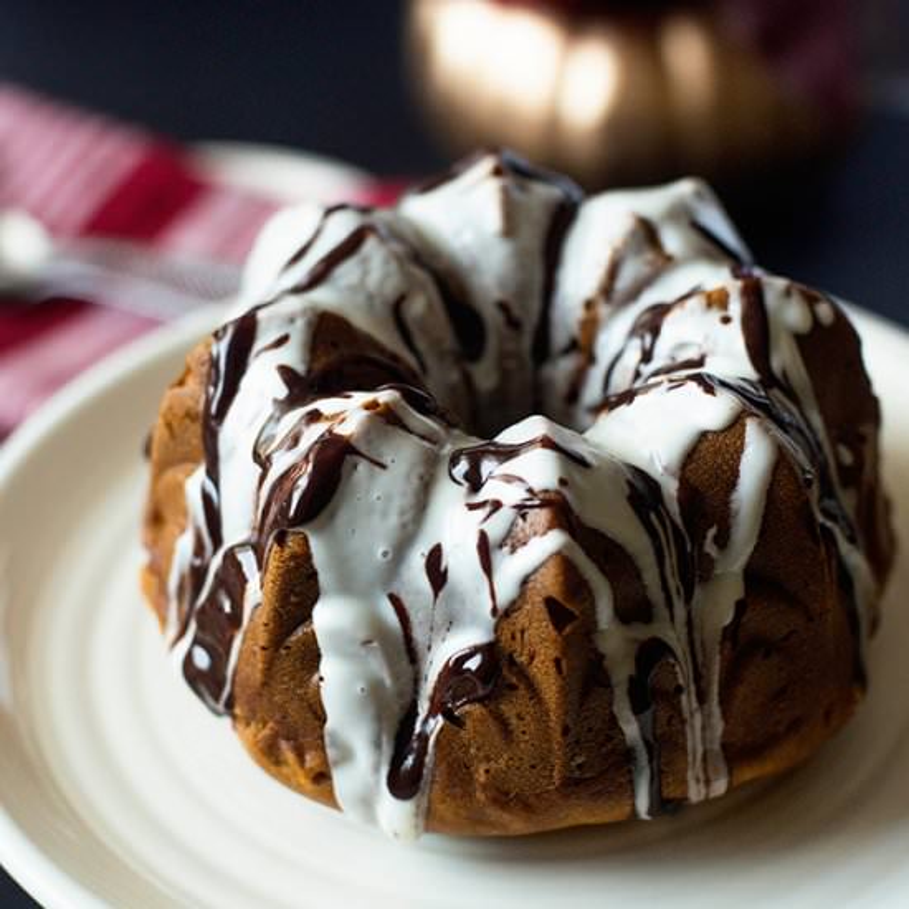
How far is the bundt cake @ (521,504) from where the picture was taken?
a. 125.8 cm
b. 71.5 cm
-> b.
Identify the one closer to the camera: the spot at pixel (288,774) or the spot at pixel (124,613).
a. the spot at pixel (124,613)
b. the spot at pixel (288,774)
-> b.
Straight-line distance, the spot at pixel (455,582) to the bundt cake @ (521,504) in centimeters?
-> 2.9 cm
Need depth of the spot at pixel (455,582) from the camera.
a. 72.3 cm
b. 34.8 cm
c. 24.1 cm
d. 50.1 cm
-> a.
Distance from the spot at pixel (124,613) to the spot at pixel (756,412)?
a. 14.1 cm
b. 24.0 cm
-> b.
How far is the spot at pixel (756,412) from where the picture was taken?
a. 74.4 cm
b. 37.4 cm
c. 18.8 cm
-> a.
